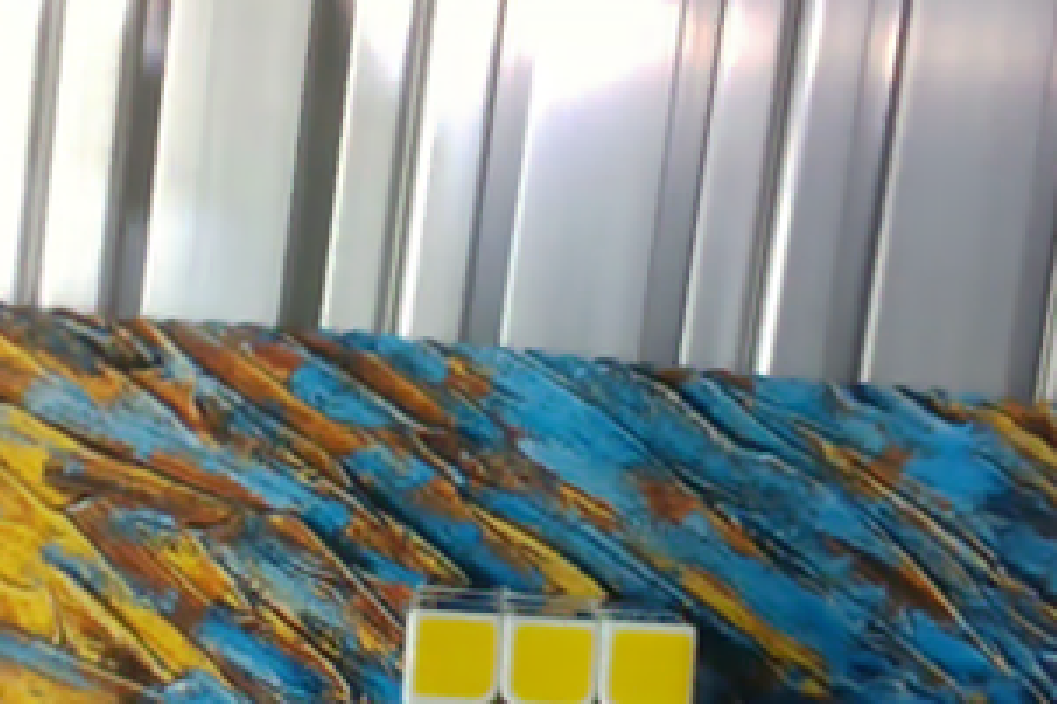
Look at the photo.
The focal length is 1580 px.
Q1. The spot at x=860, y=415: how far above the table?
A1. ~0.0 centimetres

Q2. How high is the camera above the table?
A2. ~34.6 centimetres

